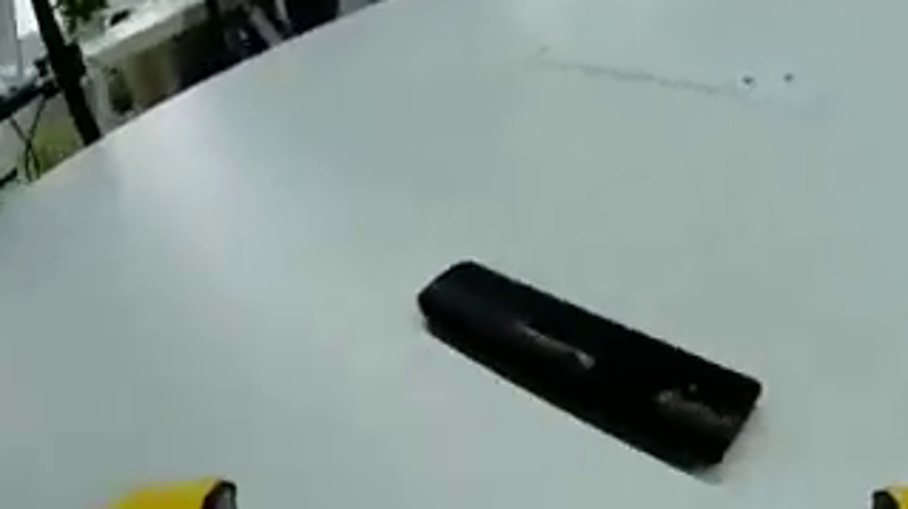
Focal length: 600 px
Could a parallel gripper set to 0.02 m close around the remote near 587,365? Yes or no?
no
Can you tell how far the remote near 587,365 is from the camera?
0.218 m
